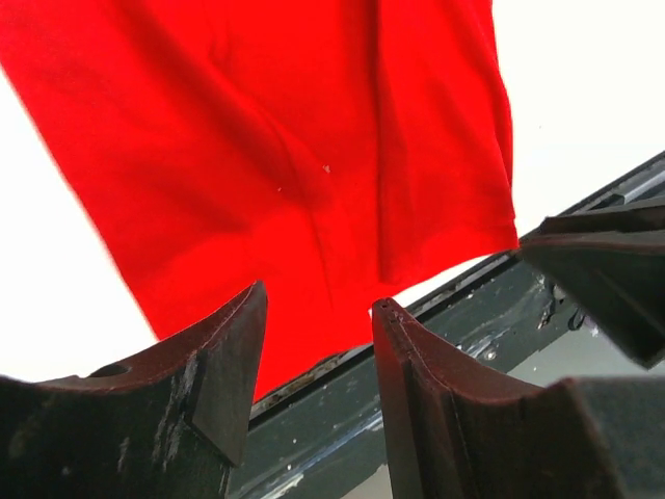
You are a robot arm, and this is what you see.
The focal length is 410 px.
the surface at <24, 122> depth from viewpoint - 147 millimeters
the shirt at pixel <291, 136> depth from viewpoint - 194 millimeters
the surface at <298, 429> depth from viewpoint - 285 millimeters
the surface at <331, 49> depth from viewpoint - 189 millimeters
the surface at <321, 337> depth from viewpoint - 251 millimeters
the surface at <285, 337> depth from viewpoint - 237 millimeters
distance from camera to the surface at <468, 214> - 272 millimeters
